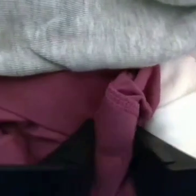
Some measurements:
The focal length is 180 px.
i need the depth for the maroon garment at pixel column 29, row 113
96 millimetres.
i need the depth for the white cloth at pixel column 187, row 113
101 millimetres.
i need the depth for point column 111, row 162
88 millimetres.
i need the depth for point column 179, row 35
93 millimetres.
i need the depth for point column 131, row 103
85 millimetres.
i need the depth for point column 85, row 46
89 millimetres.
